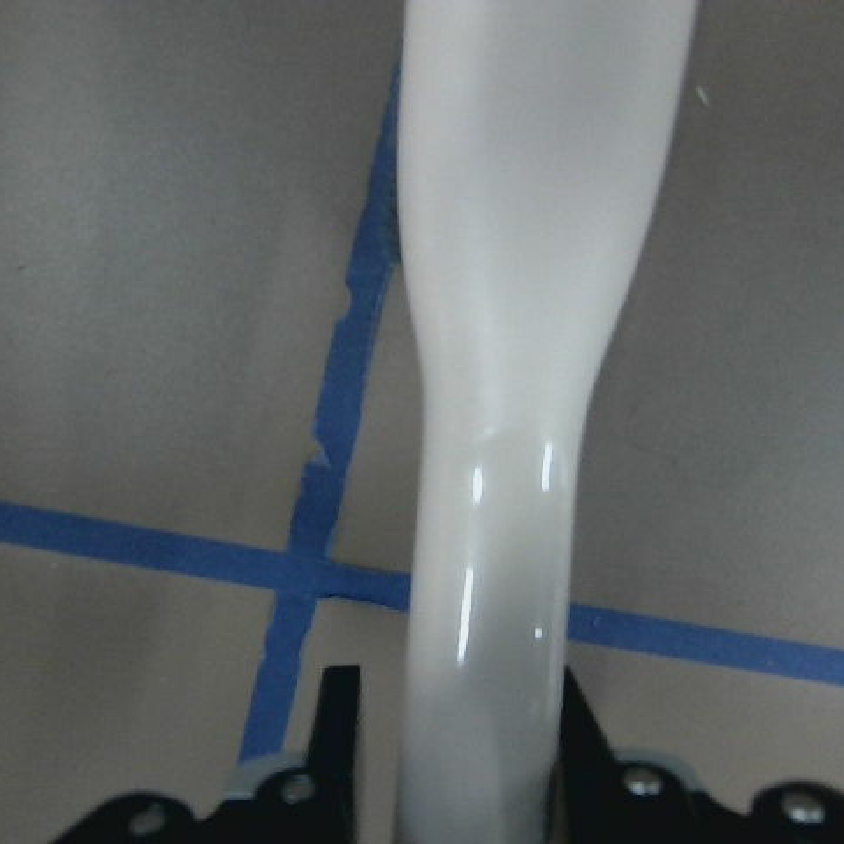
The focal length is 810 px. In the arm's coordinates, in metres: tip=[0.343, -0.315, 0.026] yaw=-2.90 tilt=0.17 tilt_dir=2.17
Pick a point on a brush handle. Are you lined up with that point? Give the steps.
Brush handle: at (538, 104)
Where the gripper would land: (450, 722)
Offset right in the image ≈ 0.010 m
Offset up in the image ≈ 0.112 m
Image right, in the arm's axes = (cos(yaw), sin(yaw)) = (cos(-2.90), sin(-2.90)) = (-0.971, -0.239)
Image up, in the arm's axes = (-sin(yaw), cos(yaw)) = (0.239, -0.971)
Move = offset right × image right + offset up × image up = 0.010 × (-0.971, -0.239) + 0.112 × (0.239, -0.971) = (0.017, -0.111) m
New position = tip + move = (0.343, -0.315) + (0.017, -0.111) = (0.360, -0.426) m
Length of the move = √(0.017² + (-0.111)²) = 0.112 m
Lined up (within 0.02 m)? 0.112 ≥ 0.02, so no
